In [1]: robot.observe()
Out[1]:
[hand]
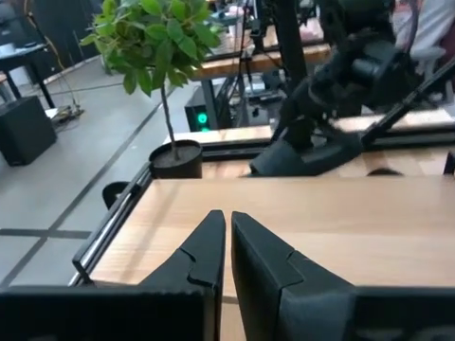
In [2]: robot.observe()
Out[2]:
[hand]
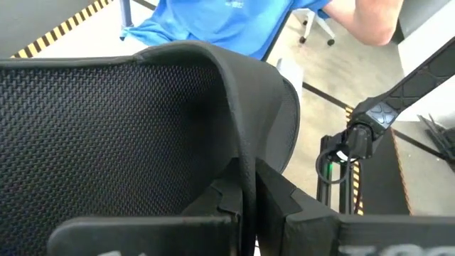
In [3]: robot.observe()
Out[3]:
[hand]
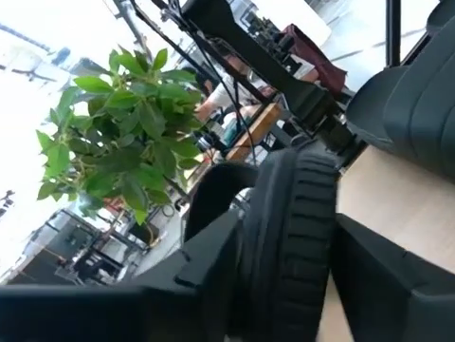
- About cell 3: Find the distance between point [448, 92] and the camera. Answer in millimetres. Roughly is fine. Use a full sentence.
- The range from the camera to point [448, 92] is 143 mm.
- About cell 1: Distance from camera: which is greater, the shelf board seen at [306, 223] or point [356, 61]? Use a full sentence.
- Comparing point [356, 61] and the shelf board seen at [306, 223], the more distant object is point [356, 61].
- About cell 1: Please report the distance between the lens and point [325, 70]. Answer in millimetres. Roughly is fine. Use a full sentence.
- From where the picture was taken, point [325, 70] is about 480 mm away.
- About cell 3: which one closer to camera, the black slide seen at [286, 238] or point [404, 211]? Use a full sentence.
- Between point [404, 211] and the black slide seen at [286, 238], the nearer to the camera turns out to be the black slide seen at [286, 238].
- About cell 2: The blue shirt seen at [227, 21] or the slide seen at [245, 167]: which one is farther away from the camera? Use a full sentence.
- Of the pair the blue shirt seen at [227, 21] and the slide seen at [245, 167], the one farther out is the blue shirt.
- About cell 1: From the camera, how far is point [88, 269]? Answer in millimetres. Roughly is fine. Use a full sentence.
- The distance from the camera to point [88, 269] is 338 mm.
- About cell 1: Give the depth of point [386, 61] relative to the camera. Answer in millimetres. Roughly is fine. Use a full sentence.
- The estimated depth of point [386, 61] from the camera is 413 mm.
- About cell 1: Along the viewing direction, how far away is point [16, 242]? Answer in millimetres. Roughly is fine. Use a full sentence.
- From where the picture was taken, point [16, 242] is about 2025 mm away.
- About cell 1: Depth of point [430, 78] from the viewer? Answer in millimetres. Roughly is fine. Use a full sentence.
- Point [430, 78] appears at a camera distance of 627 mm.
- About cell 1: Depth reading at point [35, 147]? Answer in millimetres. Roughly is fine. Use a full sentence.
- Measured from the camera, point [35, 147] is 3148 mm away.
